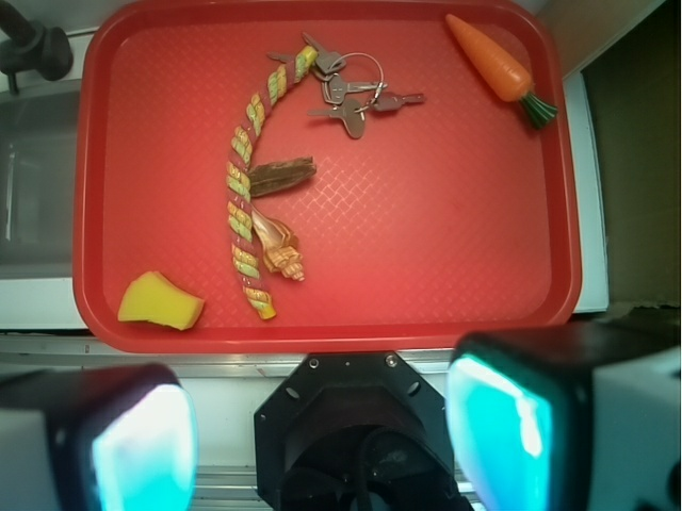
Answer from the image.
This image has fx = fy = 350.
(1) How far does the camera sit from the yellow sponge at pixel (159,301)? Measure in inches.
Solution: about 10.3 in
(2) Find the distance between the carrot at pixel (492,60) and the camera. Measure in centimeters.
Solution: about 28.0 cm
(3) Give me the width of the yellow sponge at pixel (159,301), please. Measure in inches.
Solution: about 1.3 in
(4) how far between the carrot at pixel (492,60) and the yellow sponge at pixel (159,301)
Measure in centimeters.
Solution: about 33.1 cm
